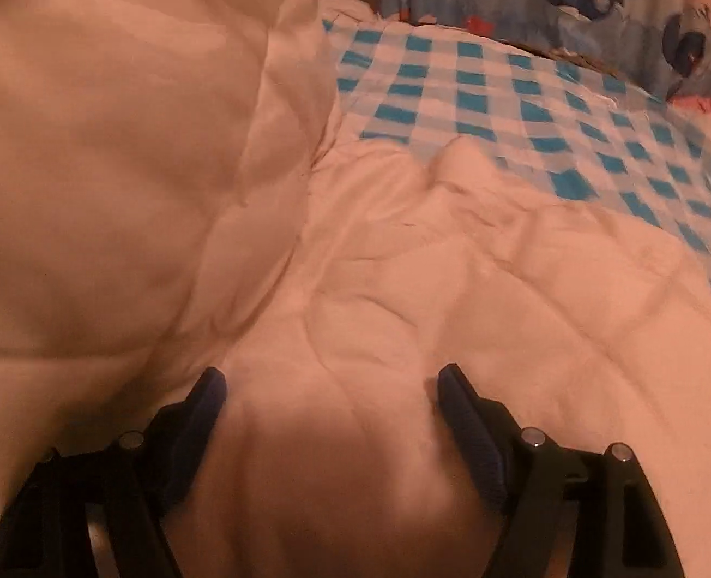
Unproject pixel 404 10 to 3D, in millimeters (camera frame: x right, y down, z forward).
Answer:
(163, -815, 731)

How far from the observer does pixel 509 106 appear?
17.91 inches

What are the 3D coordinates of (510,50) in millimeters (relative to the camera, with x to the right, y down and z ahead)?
(359, -528, 554)

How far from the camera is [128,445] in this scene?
65mm

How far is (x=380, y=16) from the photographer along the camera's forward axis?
744 millimetres

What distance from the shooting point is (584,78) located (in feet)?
1.60

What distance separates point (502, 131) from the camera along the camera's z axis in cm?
40.5

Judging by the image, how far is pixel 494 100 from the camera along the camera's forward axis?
18.35 inches

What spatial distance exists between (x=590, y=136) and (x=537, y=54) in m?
0.33

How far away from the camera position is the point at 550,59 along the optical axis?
53.3 cm

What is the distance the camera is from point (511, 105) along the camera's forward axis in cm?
45.7

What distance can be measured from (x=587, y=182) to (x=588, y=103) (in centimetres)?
36.2

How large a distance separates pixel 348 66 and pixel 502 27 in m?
0.61

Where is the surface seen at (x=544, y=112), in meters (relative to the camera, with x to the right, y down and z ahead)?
(0.324, -0.292, 0.442)

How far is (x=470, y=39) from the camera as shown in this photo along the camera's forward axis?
1.881 feet
